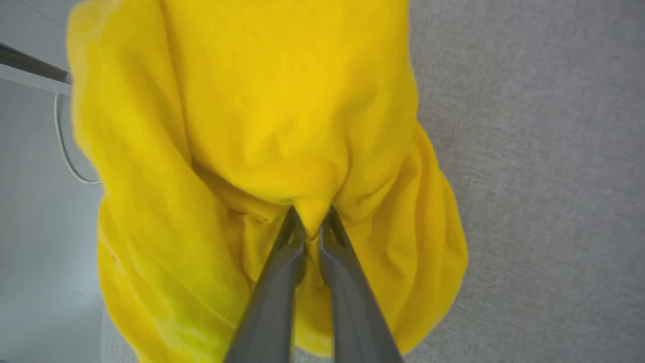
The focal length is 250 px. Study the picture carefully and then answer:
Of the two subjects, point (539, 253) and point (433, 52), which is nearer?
point (539, 253)

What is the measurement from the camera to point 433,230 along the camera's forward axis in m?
0.119

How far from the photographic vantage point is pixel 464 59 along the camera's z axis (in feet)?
0.484

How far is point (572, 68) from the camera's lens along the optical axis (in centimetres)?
13.9

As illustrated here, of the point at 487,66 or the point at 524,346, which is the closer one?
the point at 524,346

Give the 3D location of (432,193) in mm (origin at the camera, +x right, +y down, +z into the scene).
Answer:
(54, 9, 121)

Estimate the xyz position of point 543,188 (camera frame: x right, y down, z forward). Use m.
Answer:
(0.120, 0.007, 0.130)

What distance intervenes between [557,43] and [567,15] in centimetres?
2.4

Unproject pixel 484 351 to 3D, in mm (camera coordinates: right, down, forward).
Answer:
(85, 91, 125)

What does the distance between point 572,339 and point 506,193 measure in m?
0.081

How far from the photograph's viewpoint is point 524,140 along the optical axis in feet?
0.444

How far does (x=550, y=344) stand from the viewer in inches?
4.75

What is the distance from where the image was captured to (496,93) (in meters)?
0.142

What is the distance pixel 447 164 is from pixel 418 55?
0.070m

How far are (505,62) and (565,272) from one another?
0.121 m

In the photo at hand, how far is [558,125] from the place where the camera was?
0.134m

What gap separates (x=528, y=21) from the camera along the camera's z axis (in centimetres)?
14.7

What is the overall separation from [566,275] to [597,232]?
1.12 inches

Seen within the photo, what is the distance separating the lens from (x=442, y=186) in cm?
12.2

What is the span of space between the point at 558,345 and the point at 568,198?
7.6 centimetres
